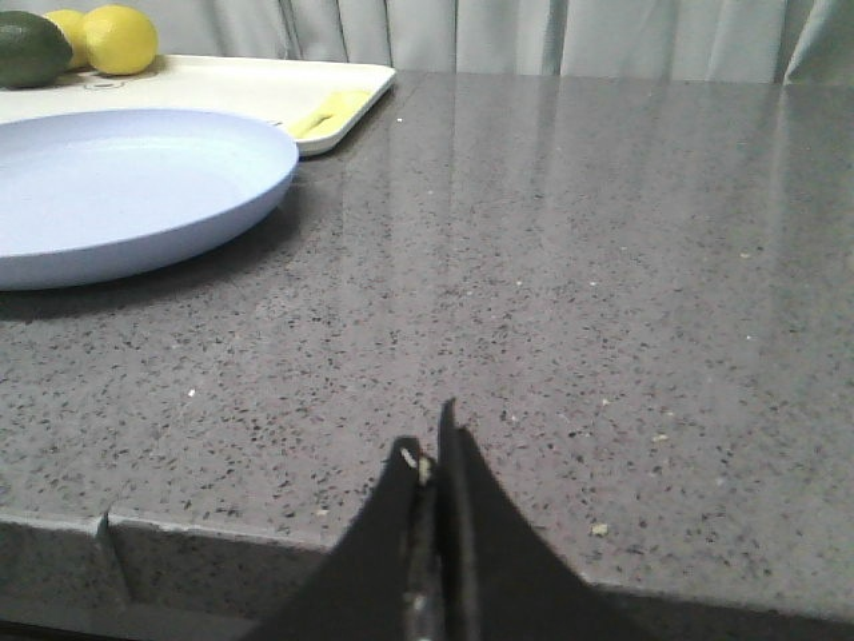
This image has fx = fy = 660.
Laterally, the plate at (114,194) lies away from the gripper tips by 7.4 inches left.
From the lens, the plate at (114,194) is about 15.5 inches away.
